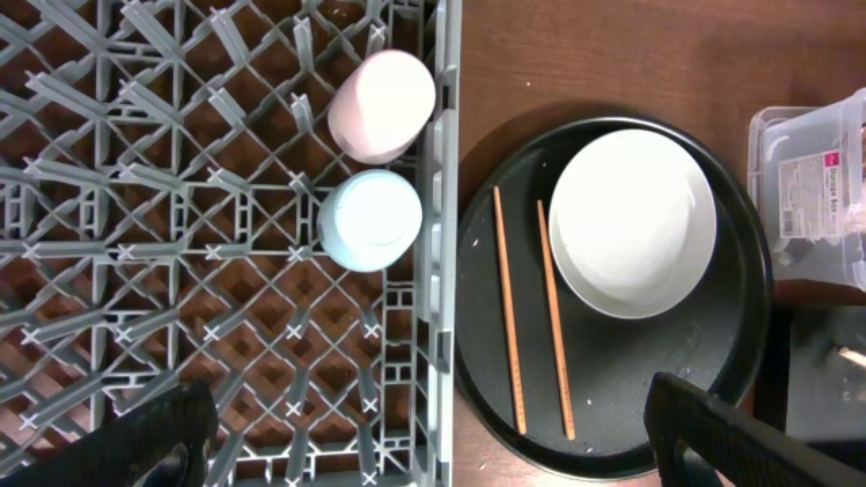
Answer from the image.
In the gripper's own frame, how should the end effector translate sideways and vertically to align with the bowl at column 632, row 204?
Right: 0.204 m; down: 0.090 m
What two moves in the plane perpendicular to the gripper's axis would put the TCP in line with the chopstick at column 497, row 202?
Right: 0.060 m; down: 0.076 m
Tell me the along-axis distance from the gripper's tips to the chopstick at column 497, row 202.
Approximately 0.323 m
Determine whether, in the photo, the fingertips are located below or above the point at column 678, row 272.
Below
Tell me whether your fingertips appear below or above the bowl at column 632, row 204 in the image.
Below
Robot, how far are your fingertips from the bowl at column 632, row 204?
Approximately 0.417 m
